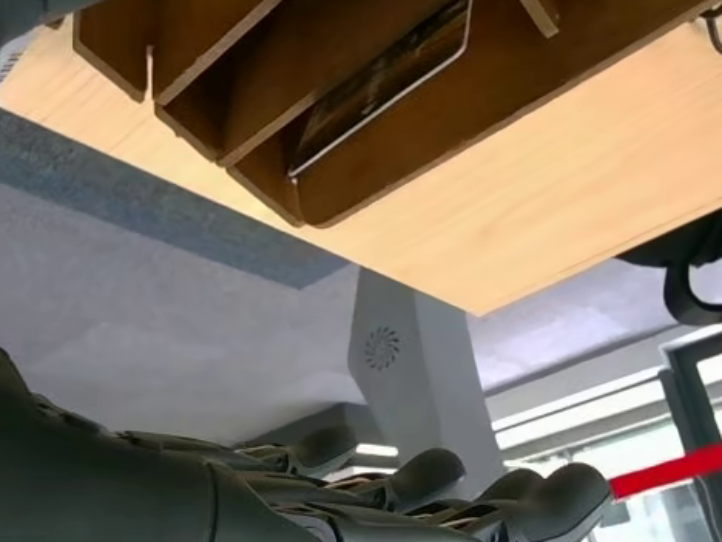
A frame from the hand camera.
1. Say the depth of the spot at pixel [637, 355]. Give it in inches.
around 139.5 inches
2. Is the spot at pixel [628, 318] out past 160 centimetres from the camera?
yes
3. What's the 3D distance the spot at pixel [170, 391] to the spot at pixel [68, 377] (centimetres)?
around 45.2 centimetres
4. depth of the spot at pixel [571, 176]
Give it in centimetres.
around 48.4 centimetres
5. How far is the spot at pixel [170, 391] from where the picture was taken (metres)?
around 3.050 metres
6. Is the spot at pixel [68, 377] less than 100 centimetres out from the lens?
no
